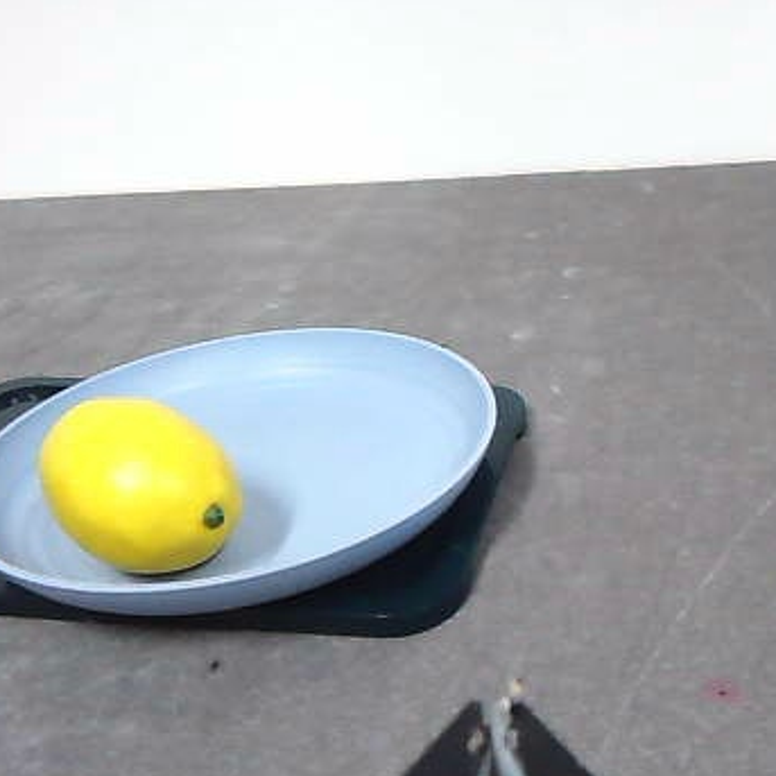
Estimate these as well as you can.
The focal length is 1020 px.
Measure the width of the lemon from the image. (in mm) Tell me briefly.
Close to 69 mm.
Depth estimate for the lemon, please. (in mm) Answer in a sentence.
I'd estimate 328 mm.
